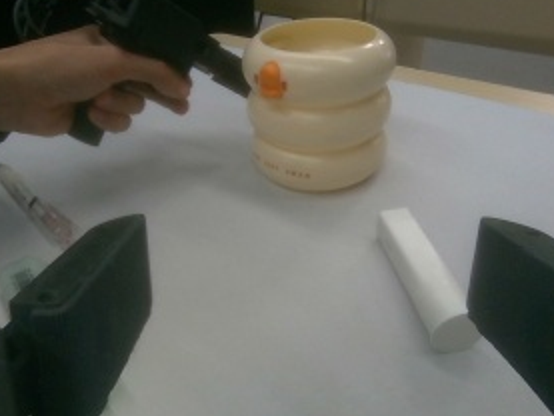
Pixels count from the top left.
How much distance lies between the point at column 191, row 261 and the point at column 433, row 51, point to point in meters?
Approximately 1.744m.
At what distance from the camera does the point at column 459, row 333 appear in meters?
Approximately 0.198m.
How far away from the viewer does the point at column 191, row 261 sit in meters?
Approximately 0.266m.
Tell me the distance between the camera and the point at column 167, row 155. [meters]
Approximately 0.372m.
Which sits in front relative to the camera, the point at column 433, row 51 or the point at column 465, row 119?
The point at column 465, row 119.
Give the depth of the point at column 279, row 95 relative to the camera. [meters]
Approximately 0.268m.
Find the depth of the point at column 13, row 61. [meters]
Approximately 0.256m.
